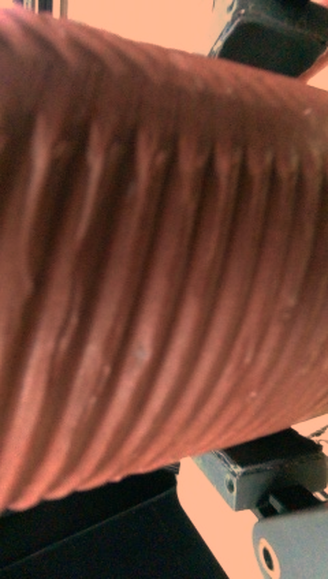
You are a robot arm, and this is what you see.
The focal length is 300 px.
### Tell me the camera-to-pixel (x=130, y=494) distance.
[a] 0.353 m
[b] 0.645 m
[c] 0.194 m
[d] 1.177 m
d

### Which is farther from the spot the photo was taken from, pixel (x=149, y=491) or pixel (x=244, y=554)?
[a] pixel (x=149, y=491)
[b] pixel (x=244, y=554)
a

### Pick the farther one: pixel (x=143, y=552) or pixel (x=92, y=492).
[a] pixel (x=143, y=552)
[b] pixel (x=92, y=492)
b

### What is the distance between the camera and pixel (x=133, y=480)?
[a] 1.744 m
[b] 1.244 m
b

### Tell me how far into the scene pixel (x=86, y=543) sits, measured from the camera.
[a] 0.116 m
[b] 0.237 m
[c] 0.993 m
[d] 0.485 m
c

